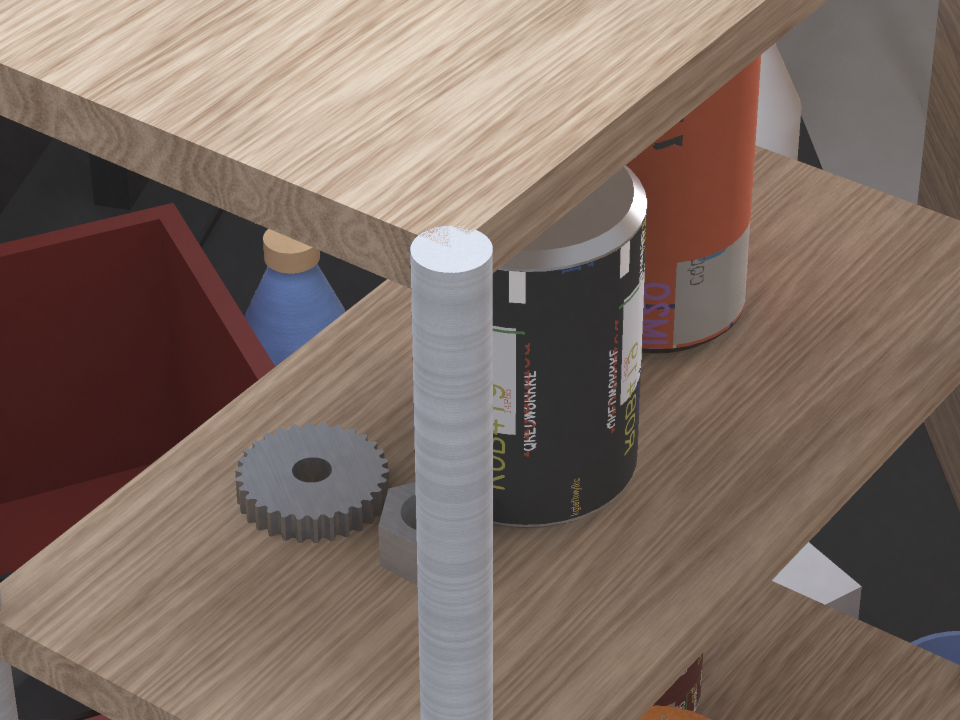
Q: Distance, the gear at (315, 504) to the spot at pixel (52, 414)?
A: 2 feet.
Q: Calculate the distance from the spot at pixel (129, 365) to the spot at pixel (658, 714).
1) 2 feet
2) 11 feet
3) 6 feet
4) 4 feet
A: 1
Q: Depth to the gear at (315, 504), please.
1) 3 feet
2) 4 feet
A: 1
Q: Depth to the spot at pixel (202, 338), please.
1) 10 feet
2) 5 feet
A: 2
